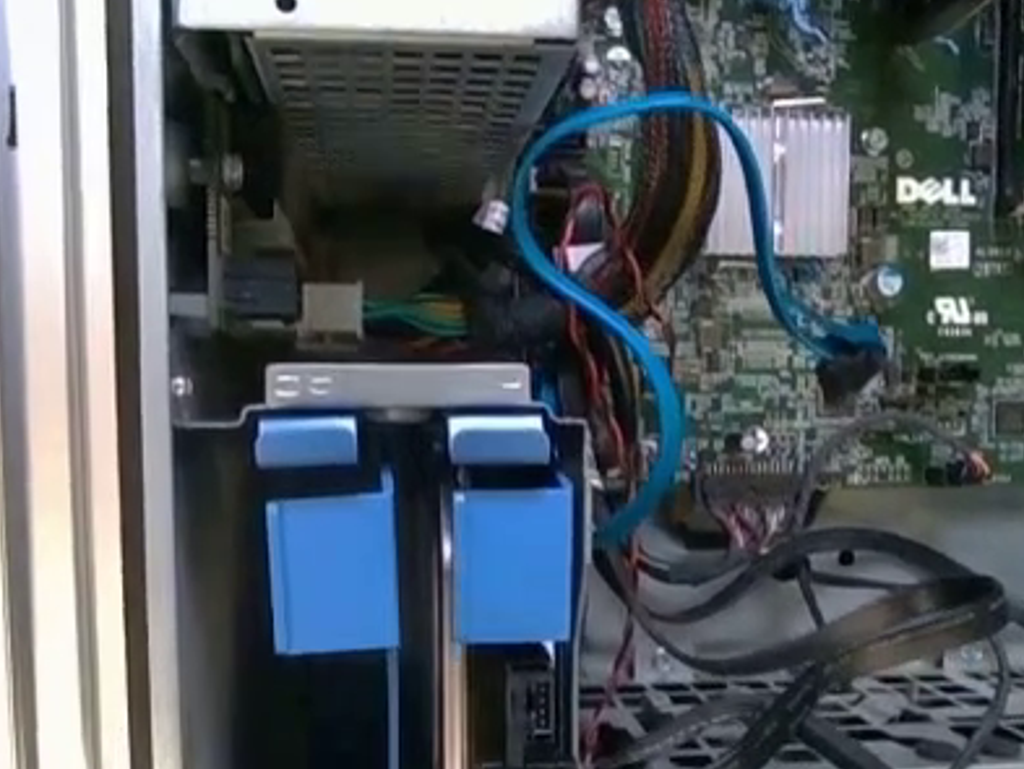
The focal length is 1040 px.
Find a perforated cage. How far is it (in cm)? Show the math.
Position in the image: (405, 118)
Opposite edges: (283, 118), (533, 124)
Span in pixels = √((533 − 283)² + (124 − 118)²) = 250 px
Real span ≈ 4.9 cm
Depth = focal length × real span ÷ span in pixels = 1040 × 4.9 ÷ 250 = 20.4 cm
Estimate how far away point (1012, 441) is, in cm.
33.1
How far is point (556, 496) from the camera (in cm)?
17.5
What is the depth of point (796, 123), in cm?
30.3
